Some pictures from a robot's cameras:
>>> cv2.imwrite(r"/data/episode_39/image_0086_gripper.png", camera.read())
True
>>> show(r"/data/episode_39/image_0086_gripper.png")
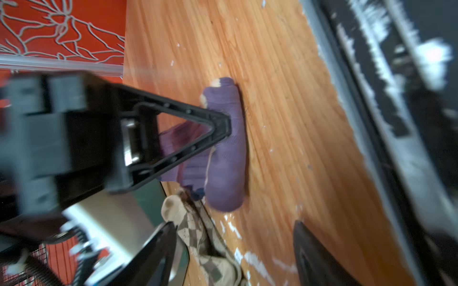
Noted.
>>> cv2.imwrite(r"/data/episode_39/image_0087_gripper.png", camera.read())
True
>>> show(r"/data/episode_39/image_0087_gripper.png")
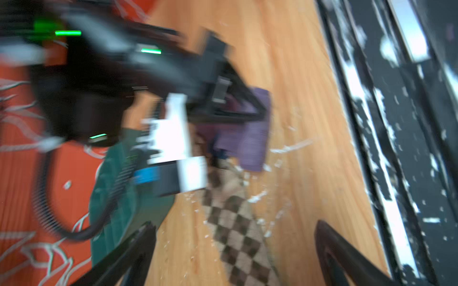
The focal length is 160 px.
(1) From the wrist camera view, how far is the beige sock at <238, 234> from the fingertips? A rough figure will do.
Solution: 153mm
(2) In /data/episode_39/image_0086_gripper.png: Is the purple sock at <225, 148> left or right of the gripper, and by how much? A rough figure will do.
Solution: 3mm left
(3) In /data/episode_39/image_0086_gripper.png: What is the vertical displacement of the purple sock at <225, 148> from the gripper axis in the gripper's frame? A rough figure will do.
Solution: 24mm up
